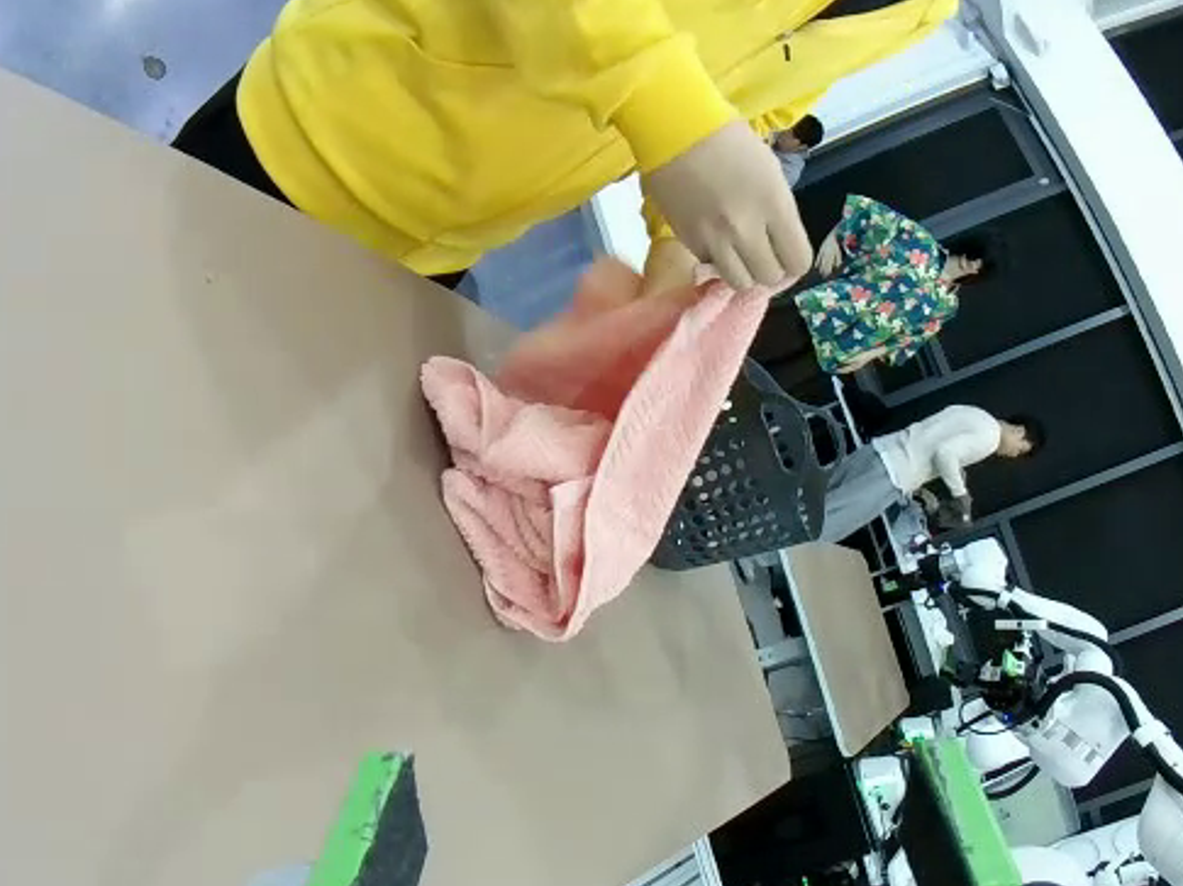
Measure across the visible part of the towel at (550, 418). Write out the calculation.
Real size ≈ 23.4 cm
Opposite edges: (429, 361), (683, 481)
Size in pixels = √((683 − 429)² + (481 − 361)²) = 281 px
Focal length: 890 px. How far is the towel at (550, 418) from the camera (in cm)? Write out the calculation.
Depth = focal length × real size / size in pixels = 890 × 23.4 / 281 = 74.1 cm
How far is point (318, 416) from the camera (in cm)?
59.5
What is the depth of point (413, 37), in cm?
63.6
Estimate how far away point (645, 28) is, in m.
0.538
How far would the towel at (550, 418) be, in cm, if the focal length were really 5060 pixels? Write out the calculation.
Depth = focal length × real size / size in pixels = 5060 × 23.4 / 281 = 421.4 cm
